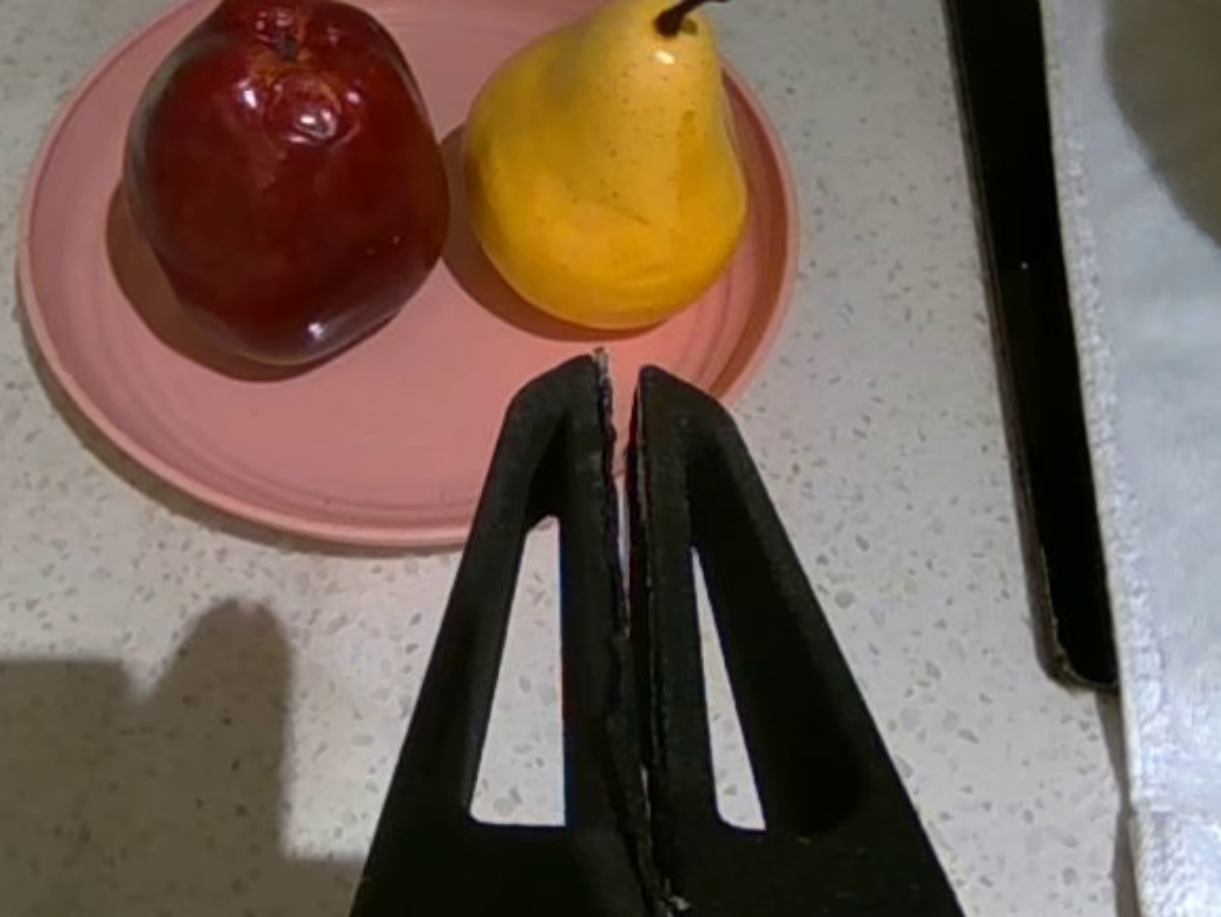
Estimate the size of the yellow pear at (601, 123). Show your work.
True size ≈ 7.7 cm
Endpoints: (594, 13), (615, 328)
Size in pixels = sqrt((615 - 594)^2 + (328 - 13)^2) = 316 px
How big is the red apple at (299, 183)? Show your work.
True size ≈ 7.5 cm
Endpoints: (169, 54), (410, 294)
Size in pixels = sqrt((410 - 169)^2 + (294 - 54)^2) = 340 px
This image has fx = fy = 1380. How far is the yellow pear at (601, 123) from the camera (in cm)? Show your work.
Distance from the camera = focal length * true size / size in pixels = 1380 * 7.7 / 316 = 33.6 cm
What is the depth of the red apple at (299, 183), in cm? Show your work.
Distance from the camera = focal length * true size / size in pixels = 1380 * 7.5 / 340 = 30.4 cm
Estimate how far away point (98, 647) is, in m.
0.324
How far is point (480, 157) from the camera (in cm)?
33.3
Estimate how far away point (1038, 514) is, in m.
0.338
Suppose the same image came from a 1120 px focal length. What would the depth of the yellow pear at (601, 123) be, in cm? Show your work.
Distance from the camera = focal length * true size / size in pixels = 1120 * 7.7 / 316 = 27.3 cm
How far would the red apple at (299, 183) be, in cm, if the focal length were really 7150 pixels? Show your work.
Distance from the camera = focal length * true size / size in pixels = 7150 * 7.5 / 340 = 157.7 cm
